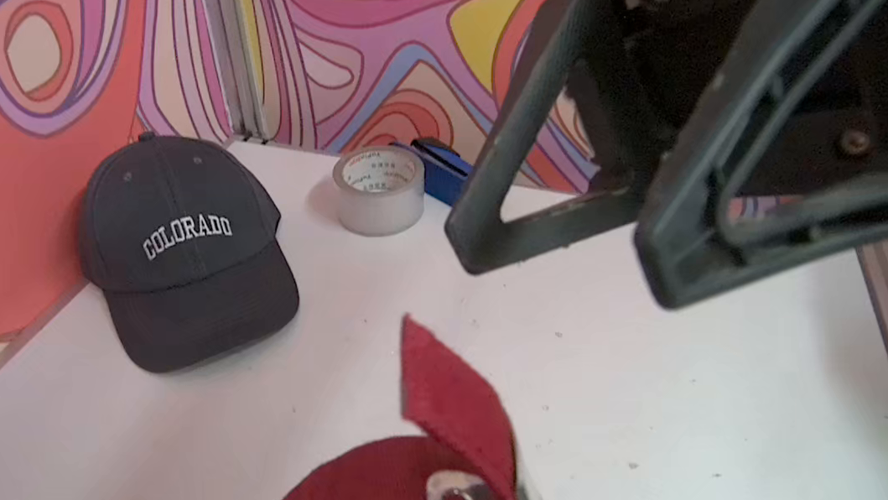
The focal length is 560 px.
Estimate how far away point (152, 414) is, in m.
0.455
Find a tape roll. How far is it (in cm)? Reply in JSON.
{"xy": [376, 179], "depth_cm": 62.6}
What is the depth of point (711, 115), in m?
0.099
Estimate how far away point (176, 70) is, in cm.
68.8
